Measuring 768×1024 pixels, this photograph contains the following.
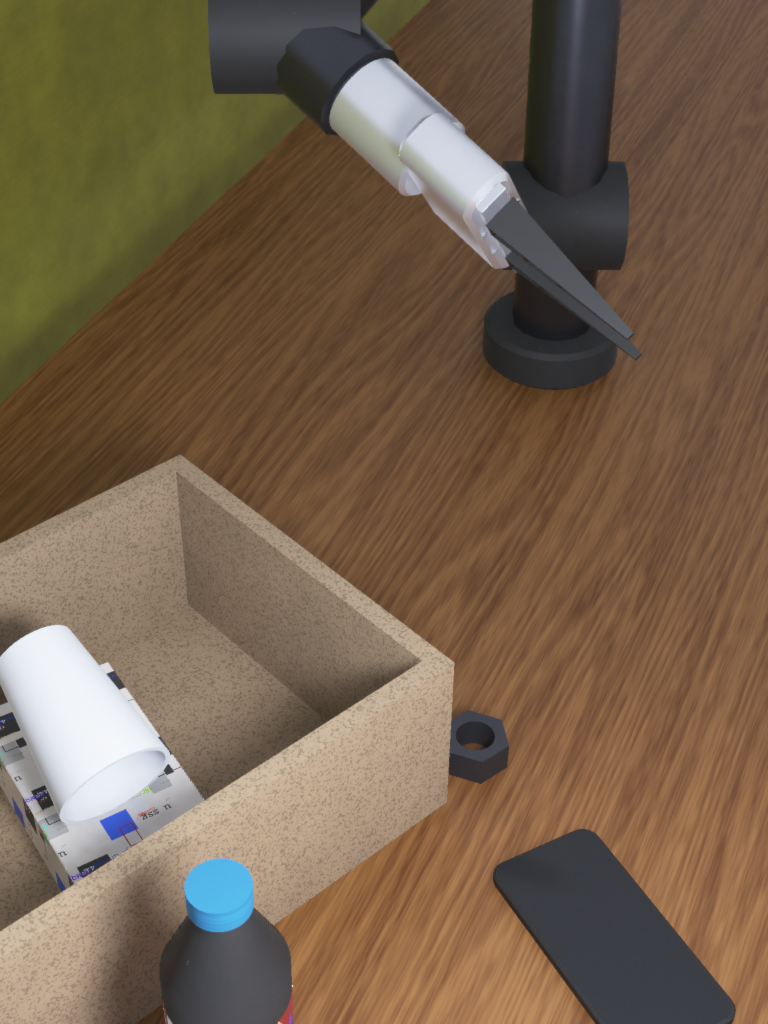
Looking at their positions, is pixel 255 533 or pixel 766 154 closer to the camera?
pixel 255 533

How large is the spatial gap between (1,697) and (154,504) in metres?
0.158

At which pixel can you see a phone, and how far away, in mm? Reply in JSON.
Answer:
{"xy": [608, 936], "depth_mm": 911}

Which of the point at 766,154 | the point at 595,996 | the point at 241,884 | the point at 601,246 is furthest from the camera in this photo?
the point at 766,154

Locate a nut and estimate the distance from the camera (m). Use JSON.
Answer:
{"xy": [480, 734], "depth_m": 1.028}

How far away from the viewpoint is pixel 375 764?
3.003ft

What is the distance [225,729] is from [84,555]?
0.143 m

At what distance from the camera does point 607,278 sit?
1478 millimetres

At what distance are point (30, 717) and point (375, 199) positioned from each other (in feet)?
2.713

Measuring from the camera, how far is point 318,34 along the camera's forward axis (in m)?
1.001

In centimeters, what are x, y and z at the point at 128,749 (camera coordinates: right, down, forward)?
(-13.9, 12.9, 88.2)

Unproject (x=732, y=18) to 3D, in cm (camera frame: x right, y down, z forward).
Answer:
(41.9, -59.3, 194.7)

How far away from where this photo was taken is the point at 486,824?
38.70 inches

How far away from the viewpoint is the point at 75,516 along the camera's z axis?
1.017 metres

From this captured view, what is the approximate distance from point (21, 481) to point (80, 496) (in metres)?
0.051

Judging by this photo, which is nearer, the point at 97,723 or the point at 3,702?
the point at 97,723

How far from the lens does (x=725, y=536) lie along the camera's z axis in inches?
47.09

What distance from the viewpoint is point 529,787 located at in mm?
1006

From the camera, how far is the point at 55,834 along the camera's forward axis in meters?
0.920
